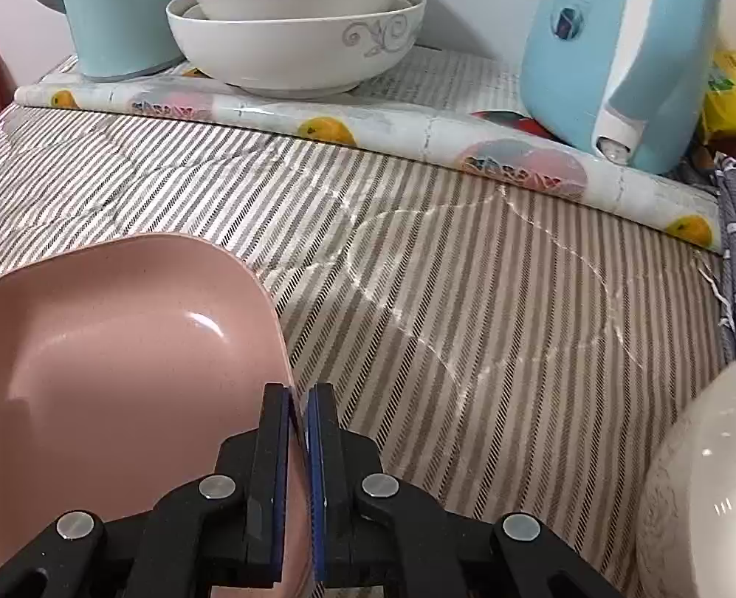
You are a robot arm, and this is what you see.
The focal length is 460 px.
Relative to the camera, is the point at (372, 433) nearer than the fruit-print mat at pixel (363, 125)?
yes
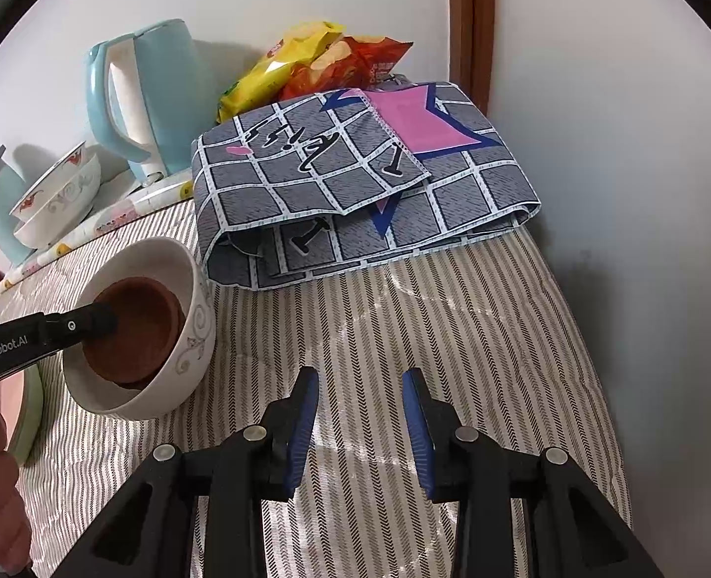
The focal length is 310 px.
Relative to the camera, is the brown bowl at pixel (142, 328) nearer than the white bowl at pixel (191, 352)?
no
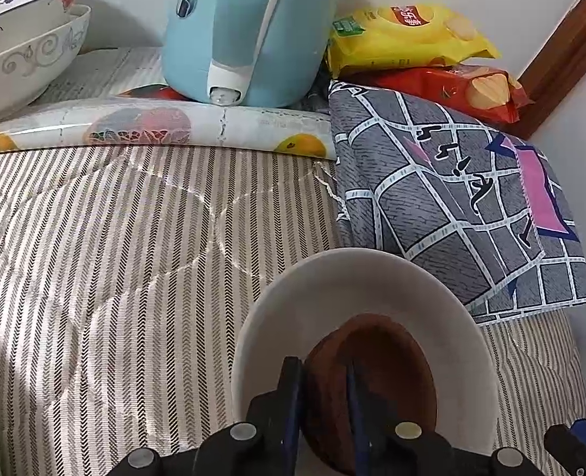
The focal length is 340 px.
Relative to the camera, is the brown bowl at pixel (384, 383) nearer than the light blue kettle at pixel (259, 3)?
yes
